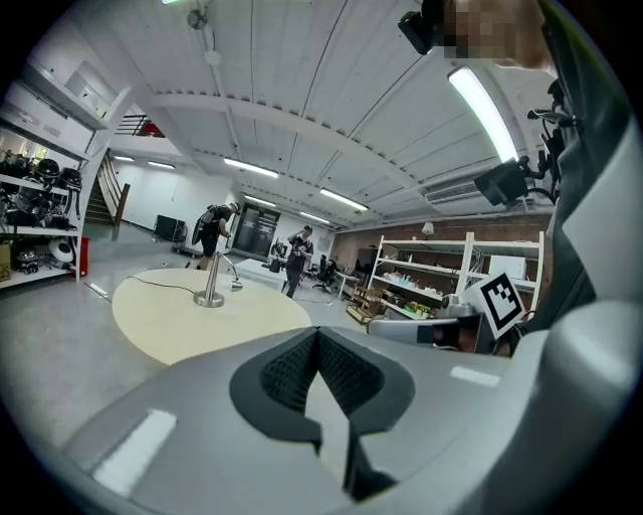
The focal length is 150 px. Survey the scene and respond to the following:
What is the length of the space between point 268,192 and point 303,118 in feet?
13.043

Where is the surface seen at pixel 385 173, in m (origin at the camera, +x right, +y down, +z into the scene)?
(1.137, -1.355, 2.264)

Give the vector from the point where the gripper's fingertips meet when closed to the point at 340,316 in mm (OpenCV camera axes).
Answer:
(480, 1343, 3083)

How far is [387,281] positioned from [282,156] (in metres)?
3.573

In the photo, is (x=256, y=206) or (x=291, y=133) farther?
(x=256, y=206)

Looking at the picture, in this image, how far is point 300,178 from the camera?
3797 millimetres

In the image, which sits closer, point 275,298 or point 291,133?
point 275,298

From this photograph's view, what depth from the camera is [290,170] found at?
348.0 cm

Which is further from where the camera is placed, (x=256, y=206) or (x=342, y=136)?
(x=256, y=206)

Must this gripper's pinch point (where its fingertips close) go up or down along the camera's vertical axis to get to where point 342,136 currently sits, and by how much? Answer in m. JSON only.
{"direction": "up", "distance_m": 1.828}

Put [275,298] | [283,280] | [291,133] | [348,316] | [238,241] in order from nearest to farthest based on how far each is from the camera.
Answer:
[275,298]
[283,280]
[291,133]
[348,316]
[238,241]

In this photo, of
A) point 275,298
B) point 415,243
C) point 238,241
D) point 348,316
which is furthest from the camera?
point 238,241

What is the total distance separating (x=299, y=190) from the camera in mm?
4632

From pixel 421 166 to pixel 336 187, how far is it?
7.112 ft

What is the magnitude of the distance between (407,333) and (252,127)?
10.763ft

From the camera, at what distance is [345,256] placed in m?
5.586

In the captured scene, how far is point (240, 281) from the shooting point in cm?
115.4

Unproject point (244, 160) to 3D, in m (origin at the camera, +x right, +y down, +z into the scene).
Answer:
(-1.913, -2.432, 3.361)

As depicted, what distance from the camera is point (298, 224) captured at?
5523 millimetres

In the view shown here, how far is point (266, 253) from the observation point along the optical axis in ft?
18.075

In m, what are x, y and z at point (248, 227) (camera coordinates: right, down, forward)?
(-2.572, -0.955, 5.287)

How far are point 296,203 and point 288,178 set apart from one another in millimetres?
1586

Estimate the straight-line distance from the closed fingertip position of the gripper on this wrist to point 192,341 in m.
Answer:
0.529

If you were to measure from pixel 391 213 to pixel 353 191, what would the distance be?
4.813 feet

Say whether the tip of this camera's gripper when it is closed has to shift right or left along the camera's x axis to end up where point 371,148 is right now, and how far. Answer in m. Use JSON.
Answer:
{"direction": "right", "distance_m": 0.839}

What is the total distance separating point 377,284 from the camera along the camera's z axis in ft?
13.273

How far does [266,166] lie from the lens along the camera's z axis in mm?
3529
